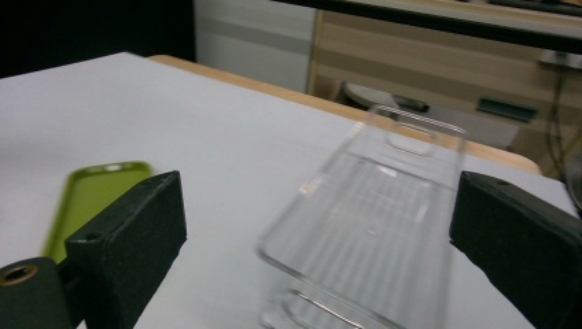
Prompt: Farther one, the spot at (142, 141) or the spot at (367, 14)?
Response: spot at (367, 14)

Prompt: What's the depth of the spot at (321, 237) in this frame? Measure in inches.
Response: 10.5

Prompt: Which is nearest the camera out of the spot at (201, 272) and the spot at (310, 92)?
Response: spot at (201, 272)

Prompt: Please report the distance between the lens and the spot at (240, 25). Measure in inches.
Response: 63.9

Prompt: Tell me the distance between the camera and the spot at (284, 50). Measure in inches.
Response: 62.2

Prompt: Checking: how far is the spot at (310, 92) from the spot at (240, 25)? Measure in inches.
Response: 20.8

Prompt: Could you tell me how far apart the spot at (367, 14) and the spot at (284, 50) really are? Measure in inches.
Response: 24.4

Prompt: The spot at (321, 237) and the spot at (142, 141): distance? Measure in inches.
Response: 10.0

